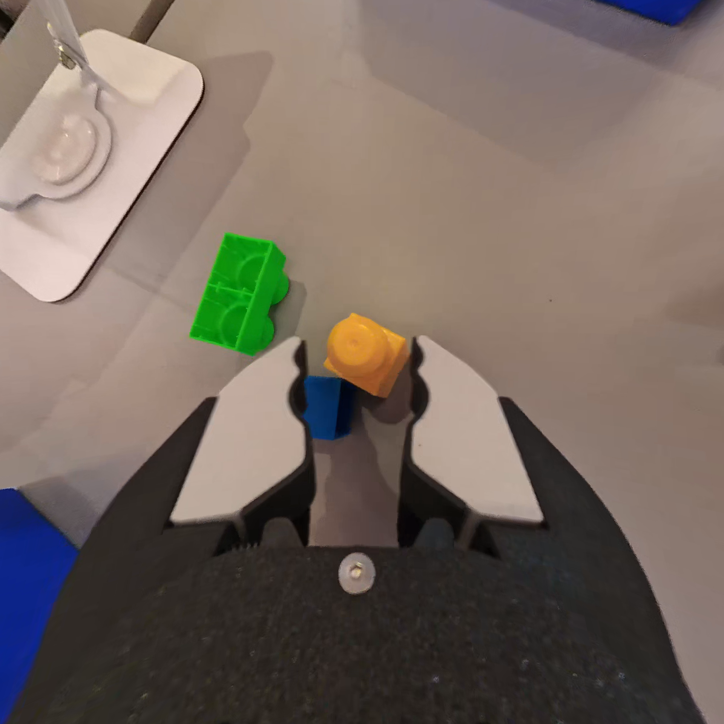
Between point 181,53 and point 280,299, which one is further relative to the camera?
point 181,53

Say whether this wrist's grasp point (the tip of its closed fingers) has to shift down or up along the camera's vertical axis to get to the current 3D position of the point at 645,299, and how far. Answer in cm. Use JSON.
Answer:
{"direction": "up", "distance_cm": 2.3}

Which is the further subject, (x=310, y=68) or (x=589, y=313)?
(x=310, y=68)

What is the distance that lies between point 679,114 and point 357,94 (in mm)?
194

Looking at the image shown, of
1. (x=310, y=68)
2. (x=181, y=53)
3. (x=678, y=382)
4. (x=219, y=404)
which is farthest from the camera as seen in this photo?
(x=181, y=53)

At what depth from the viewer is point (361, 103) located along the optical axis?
0.21 metres

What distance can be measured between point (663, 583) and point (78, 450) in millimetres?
353

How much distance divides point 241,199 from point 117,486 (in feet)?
0.71

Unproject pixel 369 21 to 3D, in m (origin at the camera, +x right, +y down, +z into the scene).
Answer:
(0.005, -0.250, 0.223)

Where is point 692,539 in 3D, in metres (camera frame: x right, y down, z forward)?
(0.154, 0.083, 0.142)

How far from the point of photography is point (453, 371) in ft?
0.34

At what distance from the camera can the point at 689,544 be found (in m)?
0.14

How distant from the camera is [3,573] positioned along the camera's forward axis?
163mm

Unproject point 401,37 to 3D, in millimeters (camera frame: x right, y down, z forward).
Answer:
(28, -230, 216)

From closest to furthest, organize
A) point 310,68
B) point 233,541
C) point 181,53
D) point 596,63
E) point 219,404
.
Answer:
point 233,541 → point 219,404 → point 596,63 → point 310,68 → point 181,53

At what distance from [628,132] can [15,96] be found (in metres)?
0.51

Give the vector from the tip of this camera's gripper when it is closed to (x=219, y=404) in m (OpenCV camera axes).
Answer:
(-0.041, 0.022, -0.054)

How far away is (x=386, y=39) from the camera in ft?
0.71

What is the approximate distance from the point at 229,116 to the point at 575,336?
0.29m

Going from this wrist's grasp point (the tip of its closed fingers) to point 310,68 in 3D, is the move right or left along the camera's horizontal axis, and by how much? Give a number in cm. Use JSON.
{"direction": "left", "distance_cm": 3.8}

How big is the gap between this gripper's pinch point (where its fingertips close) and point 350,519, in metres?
0.10

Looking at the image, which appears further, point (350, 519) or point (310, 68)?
point (310, 68)

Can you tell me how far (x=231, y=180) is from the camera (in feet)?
0.74

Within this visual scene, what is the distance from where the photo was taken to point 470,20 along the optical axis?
8.13 inches

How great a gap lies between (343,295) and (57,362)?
22.8cm

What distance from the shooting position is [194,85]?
0.798ft

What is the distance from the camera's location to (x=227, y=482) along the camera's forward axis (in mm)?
67
